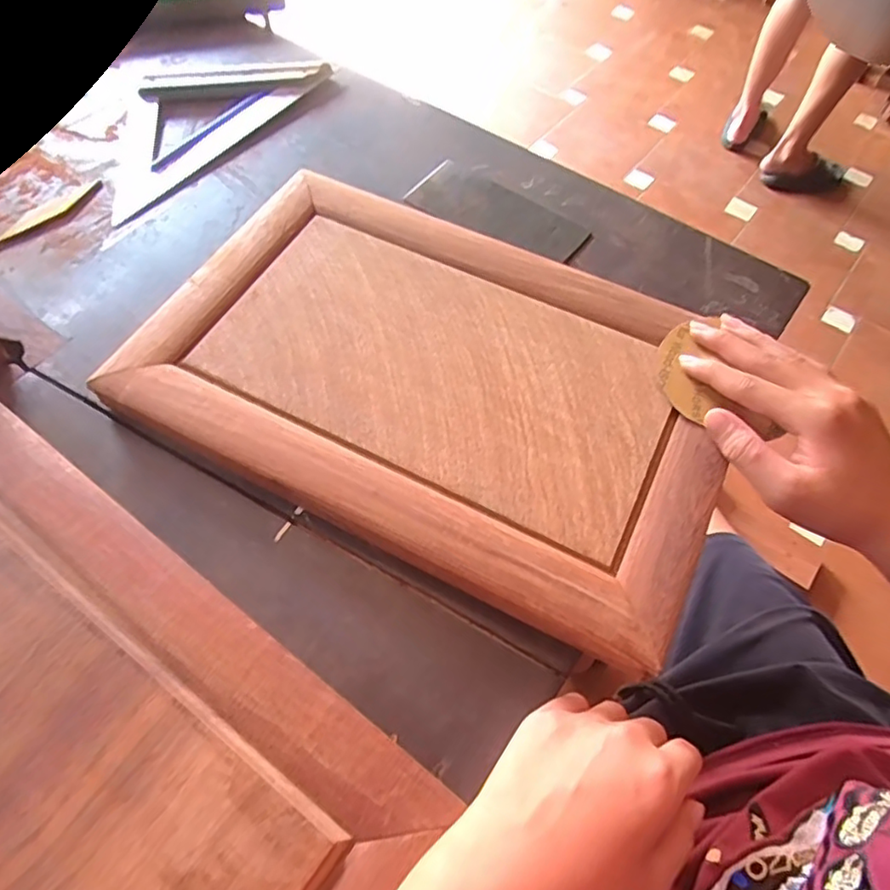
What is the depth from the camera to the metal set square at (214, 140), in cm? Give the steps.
Edge pixels: (111, 223), (329, 63)
Actual size across the line of sight ~ 24.7 cm
Size in pixels = sqrt((329 - 111)**2 + (223 - 63)**2) = 270 px
Focal length ~ 590 px
Depth = focal length * actual size / size in pixels = 590 * 24.7 / 270 = 54.0 cm
